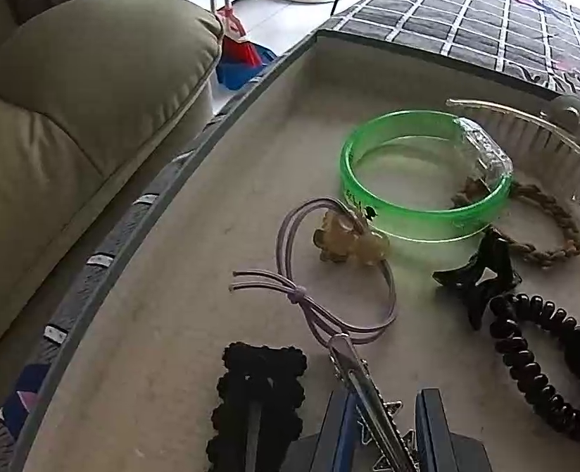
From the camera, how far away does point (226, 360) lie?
137mm

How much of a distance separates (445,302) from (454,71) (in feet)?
0.46

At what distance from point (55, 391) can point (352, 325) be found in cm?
10.1

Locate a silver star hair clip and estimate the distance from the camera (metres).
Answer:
(374,416), 0.120 metres

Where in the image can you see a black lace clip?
(256,393)

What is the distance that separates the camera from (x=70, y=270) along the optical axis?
438 millimetres

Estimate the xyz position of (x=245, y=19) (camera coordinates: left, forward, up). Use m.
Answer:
(0.224, 1.653, 0.897)

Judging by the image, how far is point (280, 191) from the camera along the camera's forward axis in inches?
7.58

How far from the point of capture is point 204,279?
0.16 m

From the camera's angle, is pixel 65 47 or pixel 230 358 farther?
pixel 65 47

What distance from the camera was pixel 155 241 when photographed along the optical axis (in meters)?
0.15

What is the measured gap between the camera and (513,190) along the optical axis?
0.609 ft

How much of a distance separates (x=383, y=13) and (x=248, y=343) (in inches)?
12.57

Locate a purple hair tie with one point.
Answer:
(339, 239)

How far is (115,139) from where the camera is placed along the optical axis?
0.42 m

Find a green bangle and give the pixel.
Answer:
[424, 224]

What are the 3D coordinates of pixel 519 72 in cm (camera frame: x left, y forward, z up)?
(-16.6, 28.1, 13.0)

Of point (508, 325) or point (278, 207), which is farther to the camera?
point (278, 207)

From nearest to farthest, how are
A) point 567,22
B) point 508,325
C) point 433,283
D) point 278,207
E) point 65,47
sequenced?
point 508,325
point 433,283
point 278,207
point 567,22
point 65,47

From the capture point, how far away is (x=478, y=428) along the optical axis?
121 millimetres

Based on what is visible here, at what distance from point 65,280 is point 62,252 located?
31 millimetres
